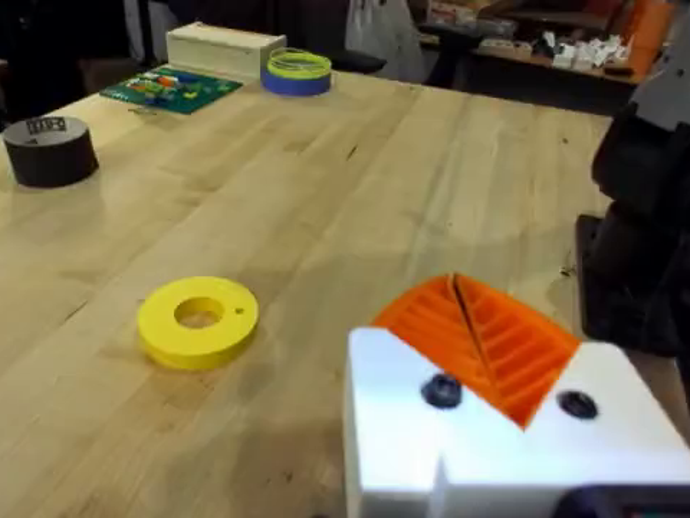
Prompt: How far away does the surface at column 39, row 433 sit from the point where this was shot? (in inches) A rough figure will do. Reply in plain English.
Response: Measured from the camera, the surface at column 39, row 433 is 12 in away.

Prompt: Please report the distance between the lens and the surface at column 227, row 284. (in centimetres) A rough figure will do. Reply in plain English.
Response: The surface at column 227, row 284 appears at a camera distance of 42 cm.

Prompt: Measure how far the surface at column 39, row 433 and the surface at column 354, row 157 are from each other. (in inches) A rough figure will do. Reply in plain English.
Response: The surface at column 354, row 157 lies at a distance from the surface at column 39, row 433 of about 19 in.

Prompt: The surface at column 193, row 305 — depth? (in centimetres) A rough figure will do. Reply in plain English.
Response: Looking through the camera, the surface at column 193, row 305 is about 40 cm away.

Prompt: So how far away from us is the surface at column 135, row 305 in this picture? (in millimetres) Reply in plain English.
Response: From where the picture was taken, the surface at column 135, row 305 is about 413 mm away.

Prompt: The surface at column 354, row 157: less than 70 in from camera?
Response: Yes

